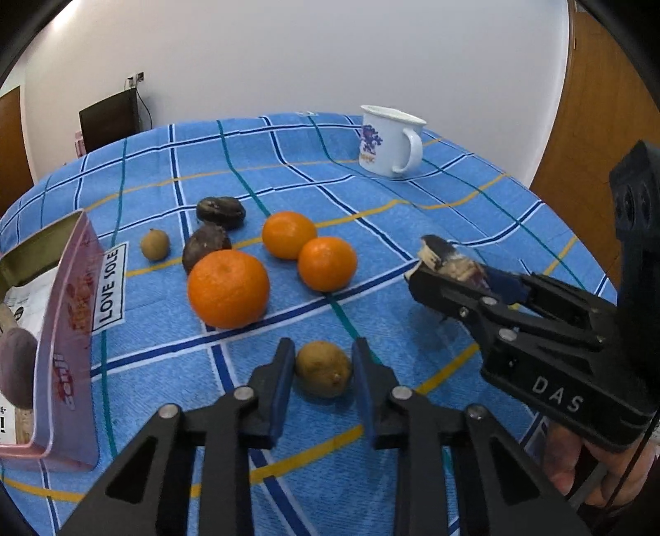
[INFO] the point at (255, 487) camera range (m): 0.078
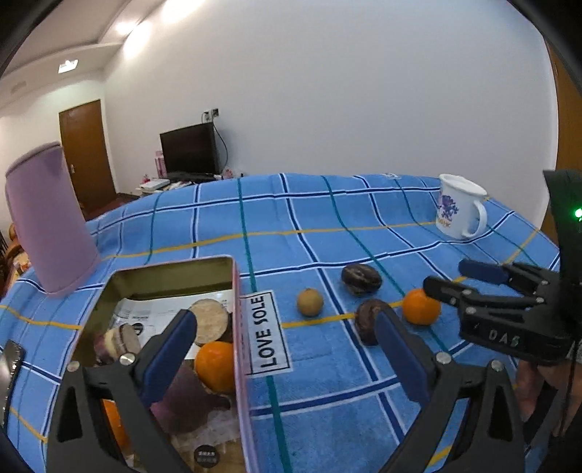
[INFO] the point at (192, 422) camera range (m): 0.097
